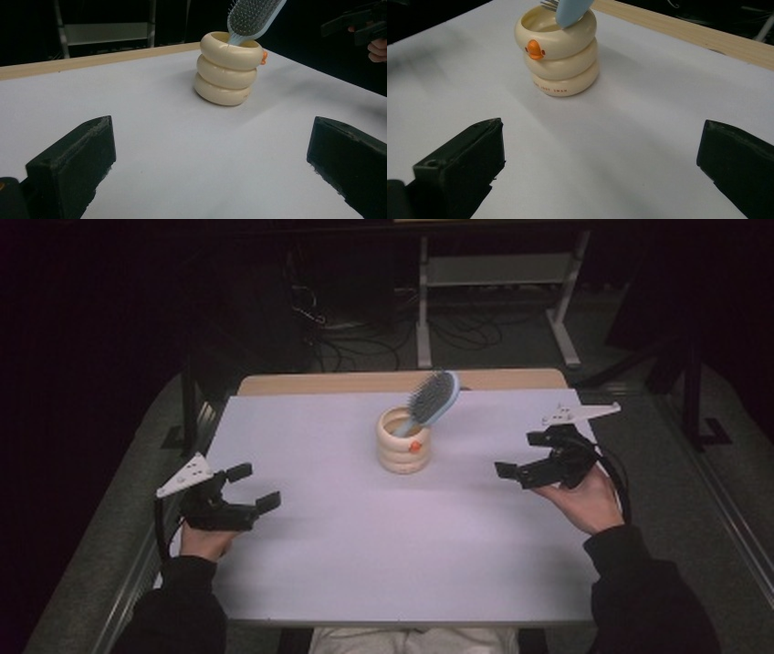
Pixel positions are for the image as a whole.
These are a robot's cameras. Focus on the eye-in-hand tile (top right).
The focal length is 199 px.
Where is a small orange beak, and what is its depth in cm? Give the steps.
Pixel: (534, 49)
Endpoints: (528, 42), (540, 58)
Span in pixels = √((540 - 528)² + (58 - 42)²) = 20 px
Real span ≈ 2.1 cm
Distance from the camera = focal length × real span / span in pixels = 199 × 2.1 / 20 = 20.9 cm
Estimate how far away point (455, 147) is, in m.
0.062
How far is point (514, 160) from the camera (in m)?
0.236
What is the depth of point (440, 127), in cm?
28.4
